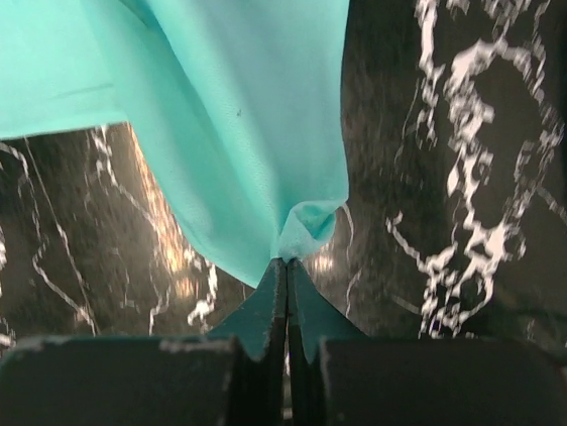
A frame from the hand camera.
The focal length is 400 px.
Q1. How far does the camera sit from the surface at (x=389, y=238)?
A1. About 25.3 cm

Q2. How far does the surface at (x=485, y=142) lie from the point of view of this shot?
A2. About 23.1 cm

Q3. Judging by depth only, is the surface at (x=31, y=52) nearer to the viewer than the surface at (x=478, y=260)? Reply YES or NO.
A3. YES

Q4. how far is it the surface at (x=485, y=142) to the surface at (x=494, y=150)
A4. About 0.8 cm

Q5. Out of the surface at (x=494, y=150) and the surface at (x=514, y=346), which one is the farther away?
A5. The surface at (x=494, y=150)

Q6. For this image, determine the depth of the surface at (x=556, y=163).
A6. About 23.6 cm

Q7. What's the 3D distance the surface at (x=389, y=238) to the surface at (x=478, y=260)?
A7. About 6.4 cm

